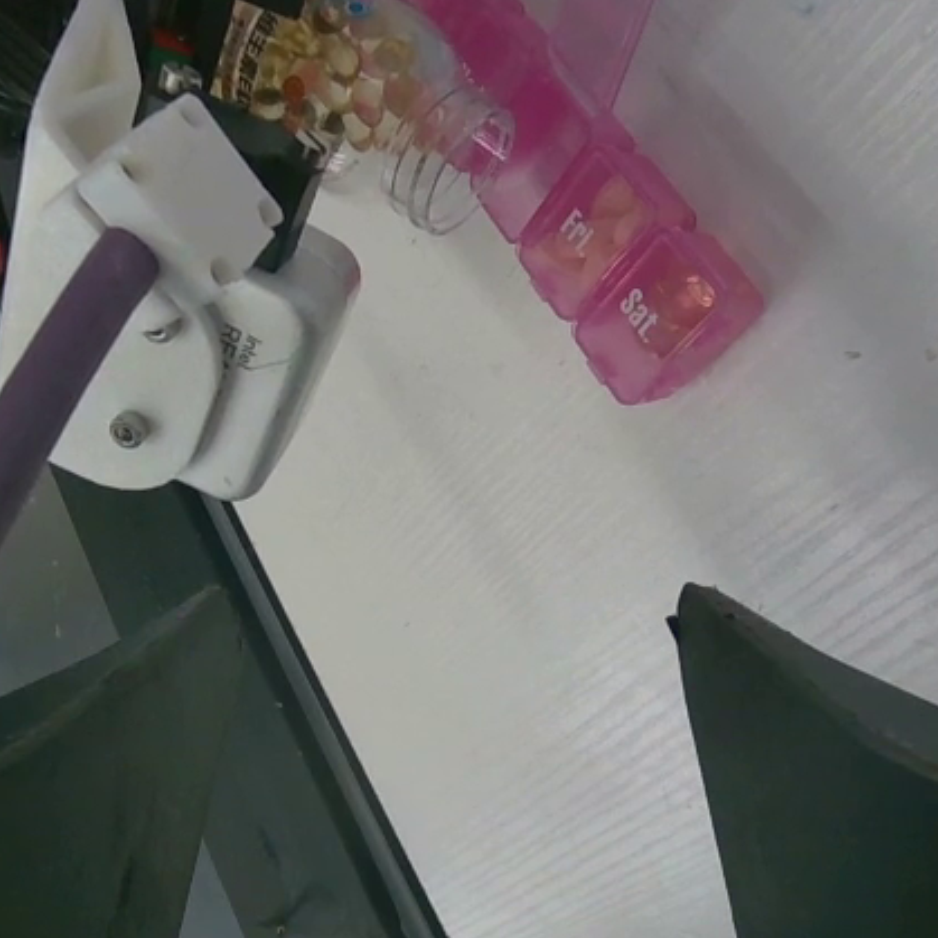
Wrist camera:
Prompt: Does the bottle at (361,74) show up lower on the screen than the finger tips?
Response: no

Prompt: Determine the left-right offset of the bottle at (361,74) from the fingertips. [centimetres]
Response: left 2.6 centimetres

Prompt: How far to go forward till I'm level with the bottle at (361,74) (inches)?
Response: 5.9 inches

